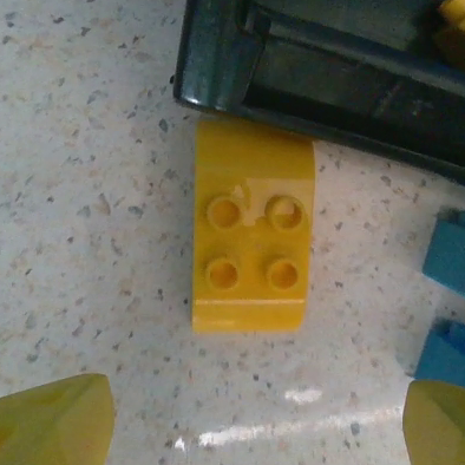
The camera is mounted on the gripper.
<question>how much do we translate the arm in the plane normal to the approach direction to target the black container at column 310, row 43
Measure in cm. Return JSON. Positive means right and up.</question>
<answer>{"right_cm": 1.0, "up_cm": 6.5}</answer>
<question>Tell me the sideways offset of the yellow lego at column 255, row 169 relative to the end effector. Measure in cm. Return JSON. Use signs: + is right.</question>
<answer>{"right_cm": -0.1}</answer>
<question>Report the distance the yellow lego at column 255, row 169 lies ahead of the fingertips along the gripper's heading. Measure in cm. Return JSON.</question>
<answer>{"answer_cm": 4.7}</answer>
